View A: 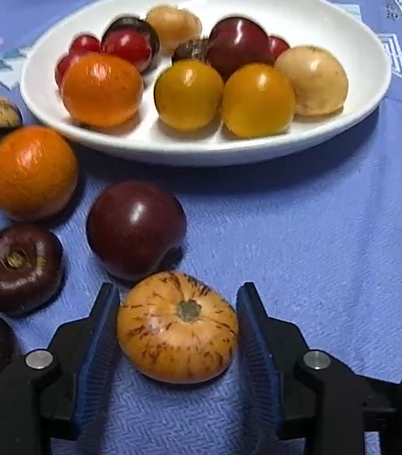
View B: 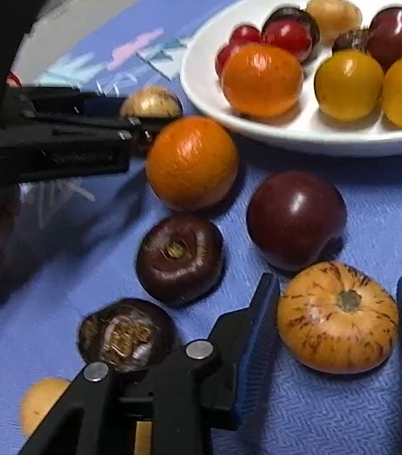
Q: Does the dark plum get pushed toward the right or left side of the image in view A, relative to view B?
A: left
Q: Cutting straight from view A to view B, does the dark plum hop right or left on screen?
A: right
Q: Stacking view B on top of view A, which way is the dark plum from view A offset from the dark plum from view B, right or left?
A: left
